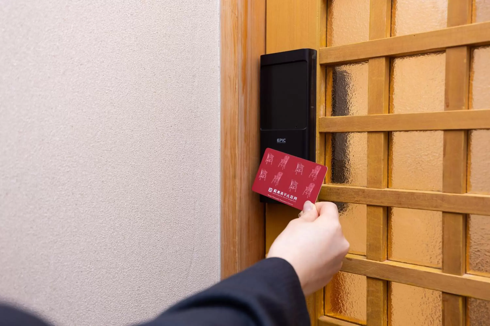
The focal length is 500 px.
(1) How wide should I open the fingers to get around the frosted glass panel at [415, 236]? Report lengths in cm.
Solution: 8.7 cm
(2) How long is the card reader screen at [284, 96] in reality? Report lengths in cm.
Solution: 9.0 cm
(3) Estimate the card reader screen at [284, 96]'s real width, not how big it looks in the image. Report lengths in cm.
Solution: 6.2 cm
